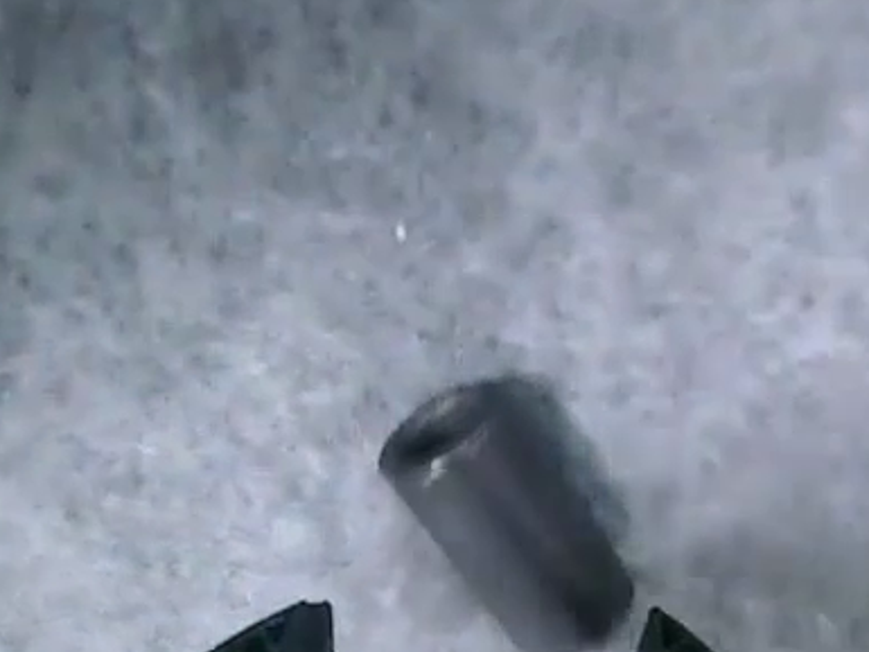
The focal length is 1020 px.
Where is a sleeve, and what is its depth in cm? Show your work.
Position in the image: (508, 515)
Edge pixels: (437, 394), (617, 629)
Span in pixels = sqrt((617 - 437)^2 + (629 - 394)^2) = 296 px
True span ≈ 3.8 cm
Depth = focal length * true span / span in pixels = 1020 * 3.8 / 296 = 13.1 cm
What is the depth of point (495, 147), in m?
0.114
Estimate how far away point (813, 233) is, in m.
0.114
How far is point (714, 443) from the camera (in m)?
0.130
